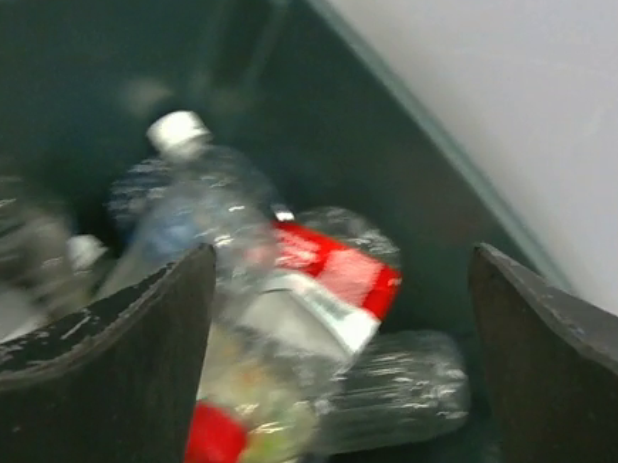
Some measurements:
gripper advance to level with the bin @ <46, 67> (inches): 5.4
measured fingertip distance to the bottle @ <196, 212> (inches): 5.1
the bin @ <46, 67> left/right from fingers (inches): left 5.7
